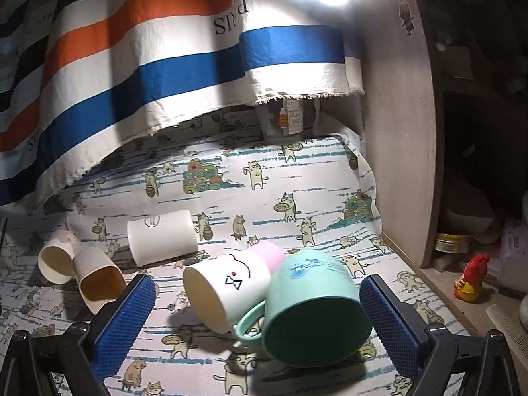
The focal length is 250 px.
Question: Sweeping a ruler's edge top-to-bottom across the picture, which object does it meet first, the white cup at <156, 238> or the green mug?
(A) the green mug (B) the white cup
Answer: B

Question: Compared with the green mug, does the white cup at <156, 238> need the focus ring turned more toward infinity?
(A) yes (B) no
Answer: A

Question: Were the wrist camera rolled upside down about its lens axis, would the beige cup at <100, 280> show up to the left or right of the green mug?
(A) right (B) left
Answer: A

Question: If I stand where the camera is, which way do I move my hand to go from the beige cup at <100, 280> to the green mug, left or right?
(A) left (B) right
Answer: B

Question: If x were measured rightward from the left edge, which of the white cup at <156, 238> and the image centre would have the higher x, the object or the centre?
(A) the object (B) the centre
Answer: B

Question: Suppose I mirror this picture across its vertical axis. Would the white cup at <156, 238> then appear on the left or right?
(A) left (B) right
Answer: B

